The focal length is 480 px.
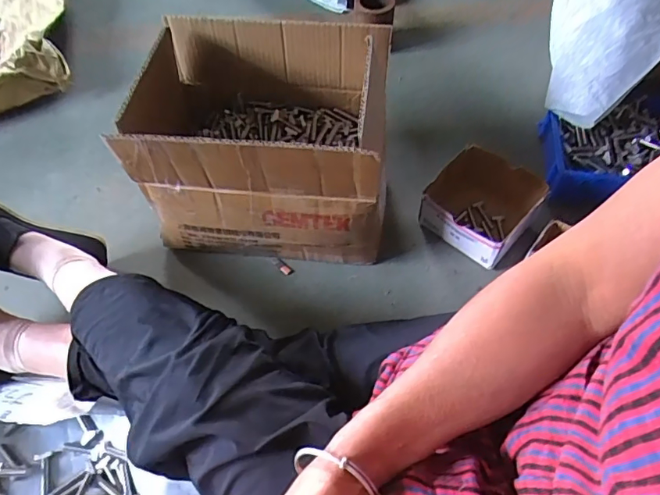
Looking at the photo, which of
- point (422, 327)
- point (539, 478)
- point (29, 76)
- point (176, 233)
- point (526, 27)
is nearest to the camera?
point (539, 478)

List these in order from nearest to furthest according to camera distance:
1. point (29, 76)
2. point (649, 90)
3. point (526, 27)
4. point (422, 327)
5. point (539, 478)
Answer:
point (539, 478) → point (422, 327) → point (649, 90) → point (29, 76) → point (526, 27)

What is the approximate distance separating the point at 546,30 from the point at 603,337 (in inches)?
35.69

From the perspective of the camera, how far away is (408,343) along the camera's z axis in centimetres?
46.2

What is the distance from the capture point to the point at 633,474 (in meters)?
0.20

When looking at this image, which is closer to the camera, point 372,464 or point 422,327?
point 372,464

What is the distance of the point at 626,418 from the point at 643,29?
2.615 feet

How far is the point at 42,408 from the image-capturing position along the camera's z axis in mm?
607

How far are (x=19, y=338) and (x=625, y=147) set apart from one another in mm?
942

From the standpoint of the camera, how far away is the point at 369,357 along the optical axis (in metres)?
0.46

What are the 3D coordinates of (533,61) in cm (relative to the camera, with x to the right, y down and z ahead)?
(41.7, -38.2, 98.8)

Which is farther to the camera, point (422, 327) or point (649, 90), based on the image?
point (649, 90)

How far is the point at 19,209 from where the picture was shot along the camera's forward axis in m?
0.86

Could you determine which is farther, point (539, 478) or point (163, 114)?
point (163, 114)

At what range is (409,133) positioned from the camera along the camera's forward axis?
0.94 metres

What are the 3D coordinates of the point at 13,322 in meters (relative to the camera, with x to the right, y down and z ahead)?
(-0.413, 0.097, 0.629)

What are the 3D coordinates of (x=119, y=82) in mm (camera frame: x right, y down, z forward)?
(-441, -345, 1006)

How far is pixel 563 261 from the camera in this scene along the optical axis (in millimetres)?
344

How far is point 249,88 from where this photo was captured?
77.6 cm

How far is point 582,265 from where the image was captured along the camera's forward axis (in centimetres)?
33.4

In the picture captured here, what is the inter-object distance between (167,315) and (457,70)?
802 mm

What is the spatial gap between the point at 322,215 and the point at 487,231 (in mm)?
313

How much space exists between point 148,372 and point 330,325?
1.061 feet
